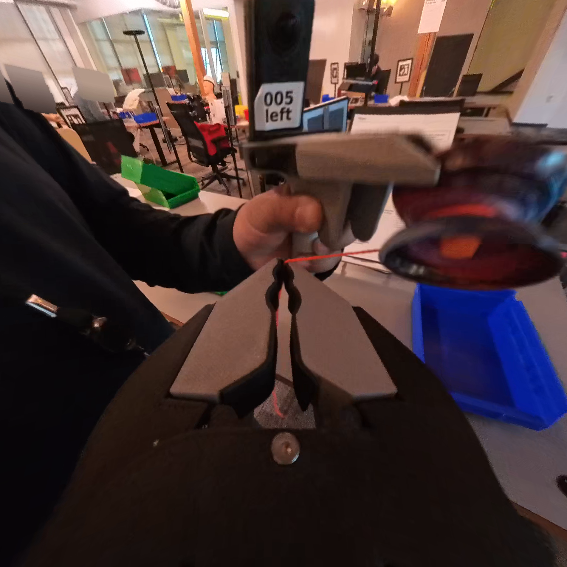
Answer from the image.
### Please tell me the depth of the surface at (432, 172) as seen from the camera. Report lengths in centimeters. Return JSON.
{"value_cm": 8.0}

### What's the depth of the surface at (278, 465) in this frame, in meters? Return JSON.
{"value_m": 0.048}

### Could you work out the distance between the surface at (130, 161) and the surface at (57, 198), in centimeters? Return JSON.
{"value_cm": 117.8}

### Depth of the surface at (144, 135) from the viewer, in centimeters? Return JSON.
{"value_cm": 460.0}

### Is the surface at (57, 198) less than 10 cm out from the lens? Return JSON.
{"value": false}

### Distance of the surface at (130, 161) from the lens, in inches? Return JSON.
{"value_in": 44.8}

